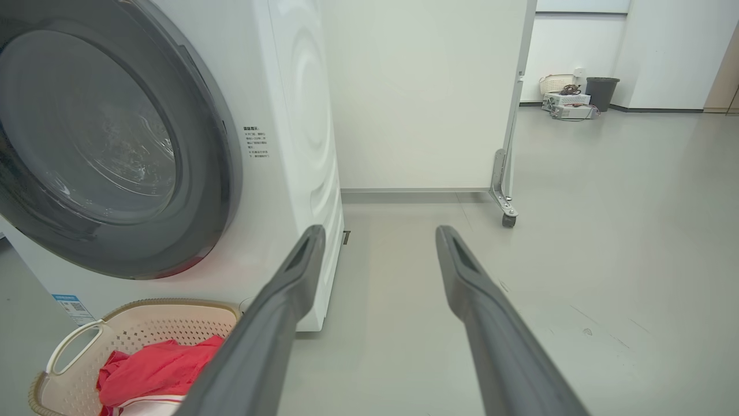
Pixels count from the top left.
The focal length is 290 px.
(1) please estimate depth for the spot at (49, 319)
Measure in cm.
Solution: About 73.6 centimeters
(2) In this picture, how far from the camera is the clothes seen at (156, 364)? Measure in cm.
Solution: About 47.4 centimeters
(3) So how far is the clothes seen at (156, 364) from the basket seen at (75, 346)? Measure in cm.
Solution: About 18.0 centimeters
(4) Looking at this photo, what's the depth of the spot at (121, 371)? Measure in cm.
Solution: About 45.6 centimeters
(5) What's the range from the camera to the basket seen at (75, 346)? Measure in cm.
Solution: About 49.9 centimeters
(6) How far away does the spot at (158, 96) sit from the point where this was shot? Measure in cm.
Solution: About 36.4 centimeters
